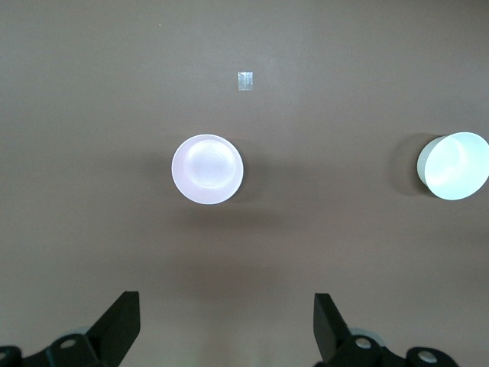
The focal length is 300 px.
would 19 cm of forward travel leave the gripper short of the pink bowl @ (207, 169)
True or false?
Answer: true
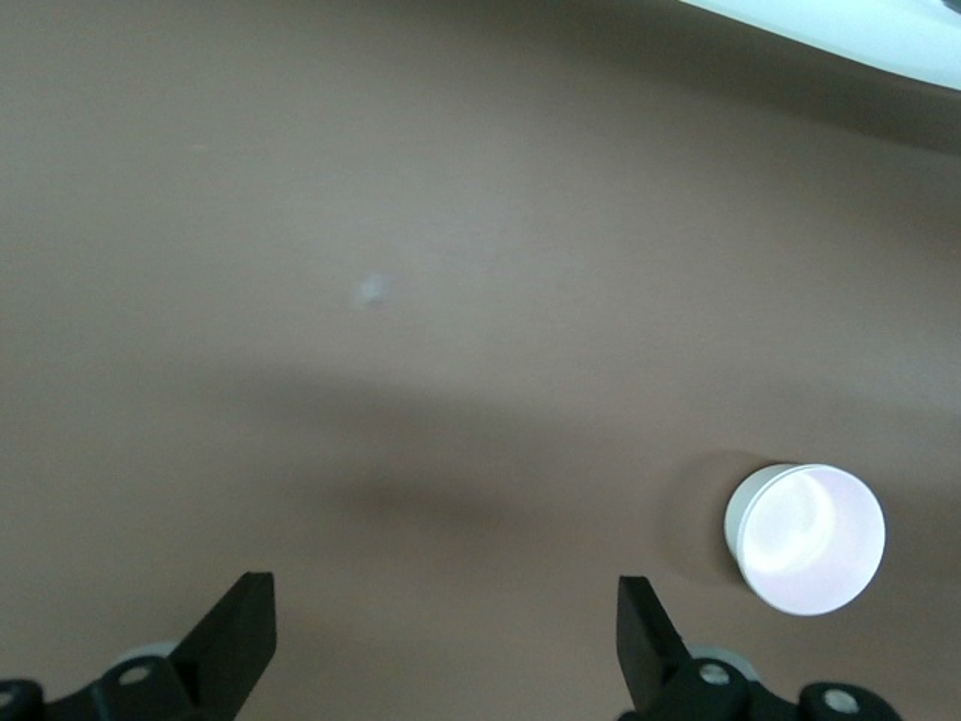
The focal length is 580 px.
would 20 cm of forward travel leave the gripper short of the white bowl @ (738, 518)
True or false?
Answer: true
